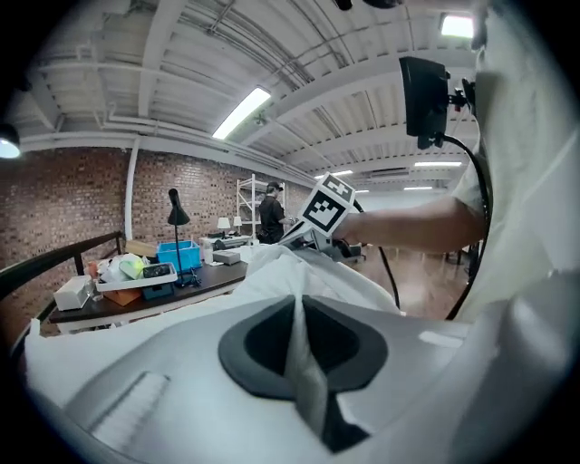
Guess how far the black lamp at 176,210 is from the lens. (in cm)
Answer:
approximately 57.7 cm
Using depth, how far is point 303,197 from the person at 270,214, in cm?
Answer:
approximately 335.6 cm
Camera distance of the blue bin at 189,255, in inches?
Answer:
approximately 31.5 in
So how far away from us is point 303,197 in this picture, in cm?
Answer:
approximately 502.9 cm
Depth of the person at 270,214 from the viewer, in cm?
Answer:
approximately 189.0 cm
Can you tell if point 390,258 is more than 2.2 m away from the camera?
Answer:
yes
